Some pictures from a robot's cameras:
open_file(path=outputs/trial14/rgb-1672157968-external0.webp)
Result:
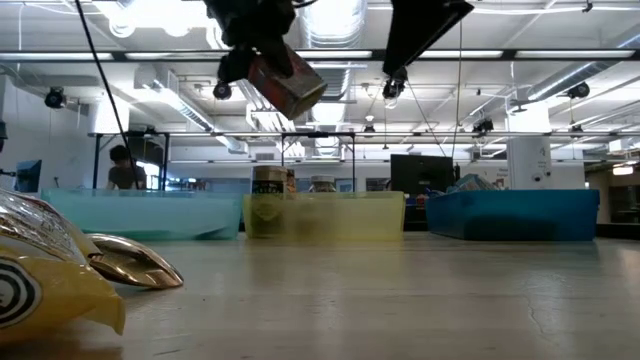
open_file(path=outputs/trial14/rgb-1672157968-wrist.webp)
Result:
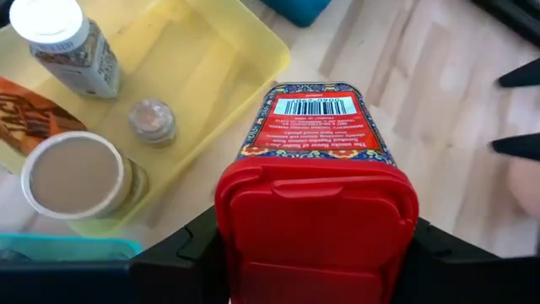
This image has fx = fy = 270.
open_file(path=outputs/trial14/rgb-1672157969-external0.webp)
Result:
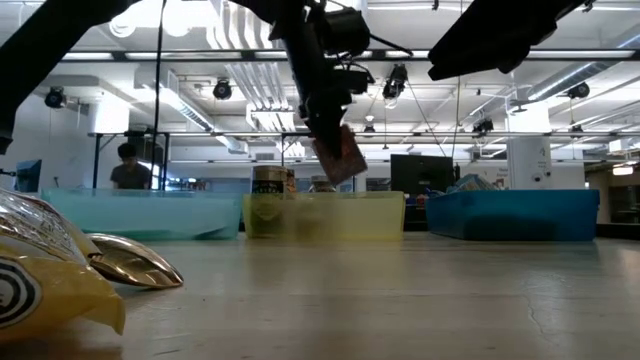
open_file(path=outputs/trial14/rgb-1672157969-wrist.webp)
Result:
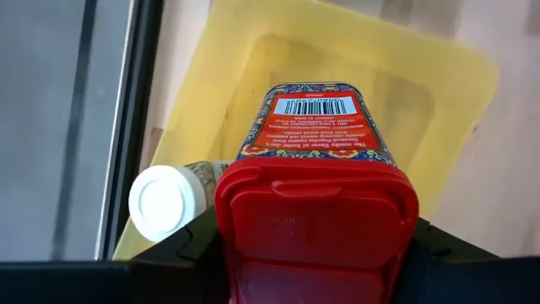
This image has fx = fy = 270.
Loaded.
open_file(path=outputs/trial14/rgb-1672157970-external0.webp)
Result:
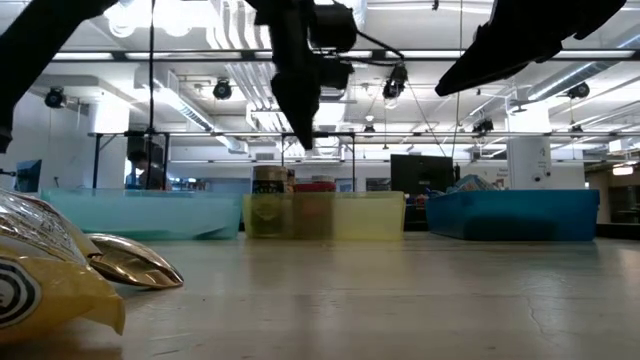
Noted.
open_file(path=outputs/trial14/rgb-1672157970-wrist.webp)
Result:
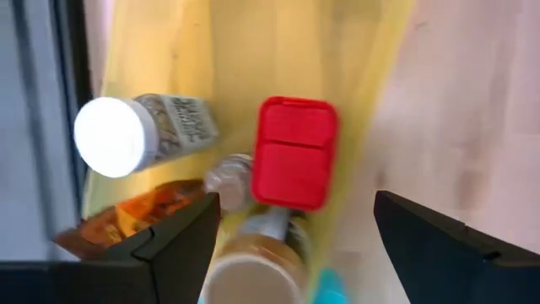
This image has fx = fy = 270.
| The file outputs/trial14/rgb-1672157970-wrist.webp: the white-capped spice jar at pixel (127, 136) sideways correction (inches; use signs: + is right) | -3.4 |
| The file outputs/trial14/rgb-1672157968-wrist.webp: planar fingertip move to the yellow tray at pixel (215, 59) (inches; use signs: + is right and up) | -3.2, 2.0 |
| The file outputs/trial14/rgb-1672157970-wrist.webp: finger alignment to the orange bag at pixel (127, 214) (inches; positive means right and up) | -4.3, -1.9 |
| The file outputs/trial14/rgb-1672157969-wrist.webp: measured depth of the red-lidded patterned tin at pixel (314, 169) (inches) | 2.4 |
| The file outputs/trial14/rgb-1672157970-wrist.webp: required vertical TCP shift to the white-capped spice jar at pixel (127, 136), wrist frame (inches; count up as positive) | 0.6 |
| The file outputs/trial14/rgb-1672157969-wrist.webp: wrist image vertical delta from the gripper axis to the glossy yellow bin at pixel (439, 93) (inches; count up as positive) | 1.1 |
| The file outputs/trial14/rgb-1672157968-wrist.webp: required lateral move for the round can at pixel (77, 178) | left |
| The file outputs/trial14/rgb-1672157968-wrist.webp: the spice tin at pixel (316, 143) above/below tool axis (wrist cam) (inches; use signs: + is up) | 1.3 |
